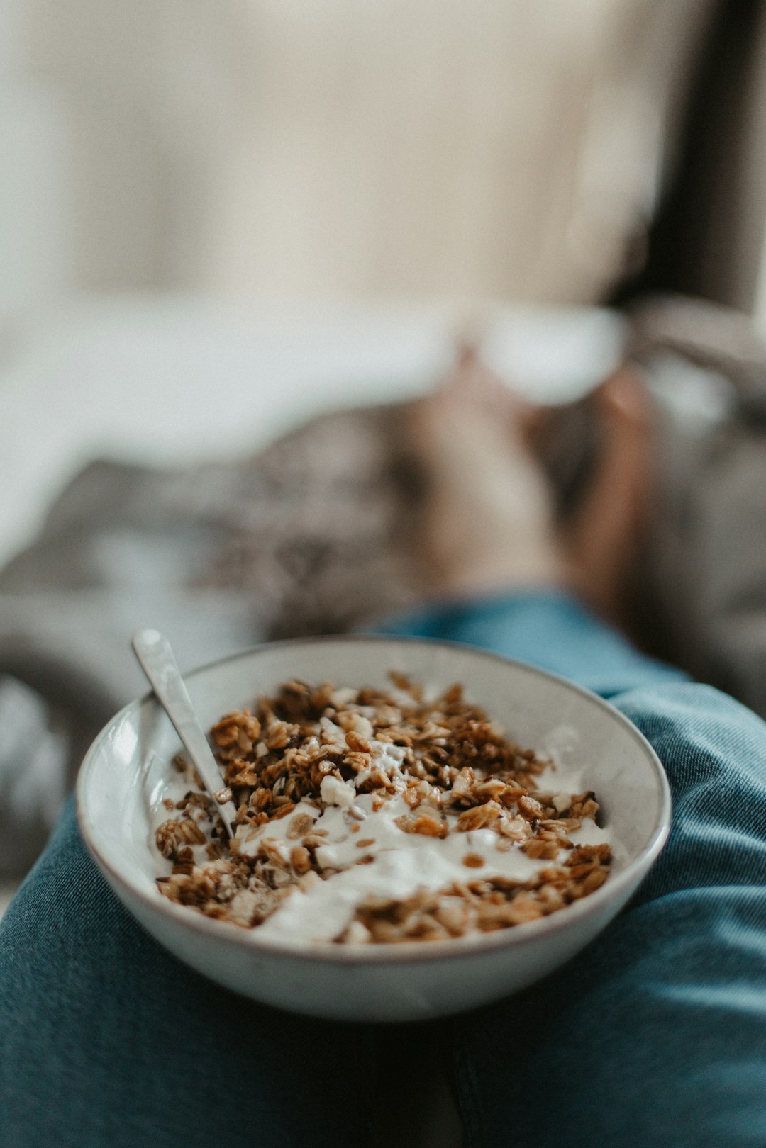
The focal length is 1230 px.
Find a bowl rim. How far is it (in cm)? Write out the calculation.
Pixel: (383, 949)
Edge pixels: (84, 840), (667, 835)
Apparent size = √((667 - 84)² + (840 - 835)²) = 583 px
Actual size ≈ 13.7 cm
Depth = focal length × actual size / apparent size = 1230 × 13.7 / 583 = 28.9 cm
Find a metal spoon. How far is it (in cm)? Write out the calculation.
Pixel: (181, 713)
Edge pixels: (144, 631), (233, 835)
Apparent size = √((233 - 144)² + (835 - 631)²) = 223 px
Actual size ≈ 6.9 cm
Depth = focal length × actual size / apparent size = 1230 × 6.9 / 223 = 38.1 cm
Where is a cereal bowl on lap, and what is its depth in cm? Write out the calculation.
Pixel: (376, 824)
Edge pixels: (83, 829), (666, 820)
Apparent size = √((666 - 83)² + (829 - 820)²) = 583 px
Actual size ≈ 16.2 cm
Depth = focal length × actual size / apparent size = 1230 × 16.2 / 583 = 34.2 cm
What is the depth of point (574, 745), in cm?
37.8
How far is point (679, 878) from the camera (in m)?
0.360
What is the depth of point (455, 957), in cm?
28.2
